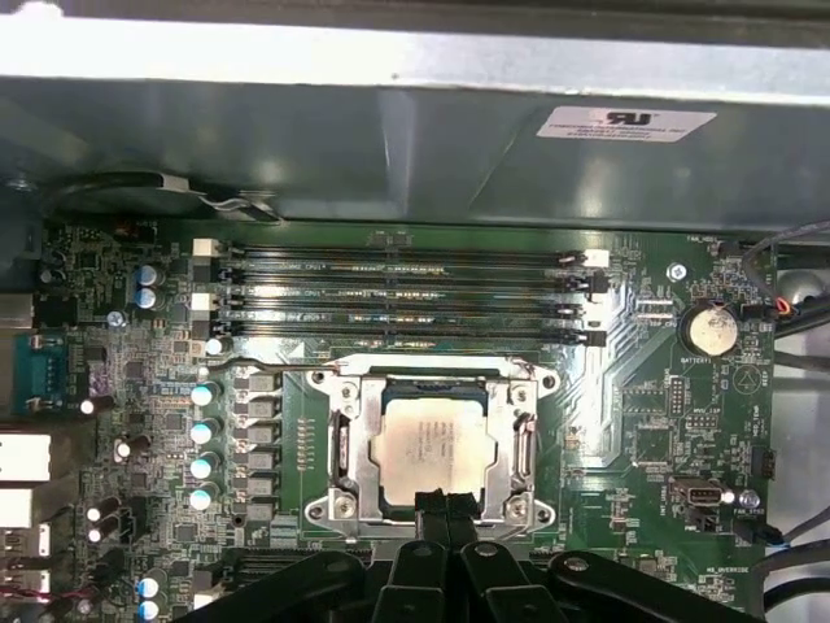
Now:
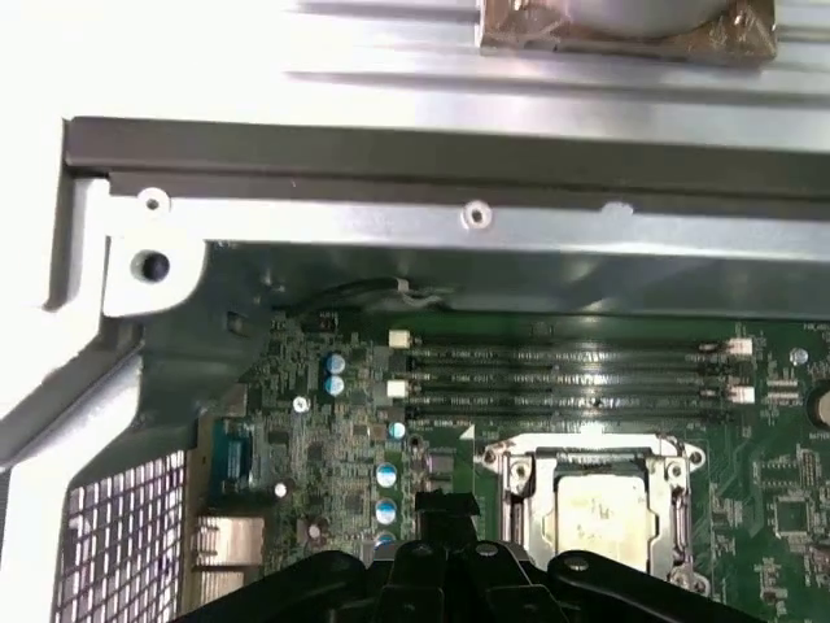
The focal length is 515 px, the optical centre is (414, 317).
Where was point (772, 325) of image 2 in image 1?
[649, 235]
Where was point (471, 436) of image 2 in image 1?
[300, 355]
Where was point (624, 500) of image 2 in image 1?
[459, 424]
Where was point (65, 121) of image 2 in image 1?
out of view
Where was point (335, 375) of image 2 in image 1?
[145, 288]
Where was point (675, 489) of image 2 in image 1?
[519, 415]
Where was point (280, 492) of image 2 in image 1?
[87, 409]
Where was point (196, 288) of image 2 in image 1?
out of view
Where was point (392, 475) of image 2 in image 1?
[208, 393]
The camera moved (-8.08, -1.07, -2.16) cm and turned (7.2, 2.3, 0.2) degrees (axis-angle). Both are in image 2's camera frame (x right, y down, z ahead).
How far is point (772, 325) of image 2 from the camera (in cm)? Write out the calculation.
In image 1: (649, 235)
Lens distortion: small
Corrected for the turn = (649, 235) rotated by (-7.2, -2.3, -0.2) degrees = (622, 300)
Parallax in x = 622 − 772 = -150 px
Pixels from centre = 622 − 414 = 208 px
Depth = (focal length × move right − pixels from centre × move ahead) ÷ parallax = (515 × (-8.08) − 208 × (-2.16)) ÷ (-150) = (-4161.2 − (-449.28)) ÷ (-150) = -3711.92 ÷ (-150) = 24.7 cm
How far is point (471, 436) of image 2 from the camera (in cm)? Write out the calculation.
In image 1: (300, 355)
Lens distortion: small
Corrected for the turn = (300, 355) rotated by (-7.2, -2.3, -0.2) degrees = (276, 422)
Parallax in x = 276 − 471 = -195 px
Pixels from centre = 276 − 414 = -138 px
Depth = (focal length × move right − pixels from centre × move ahead) ÷ parallax = (515 × (-8.08) − (-138) × (-2.16)) ÷ (-195) = (-4161.2 − 298.08) ÷ (-195) = -4459.28 ÷ (-195) = 22.9 cm
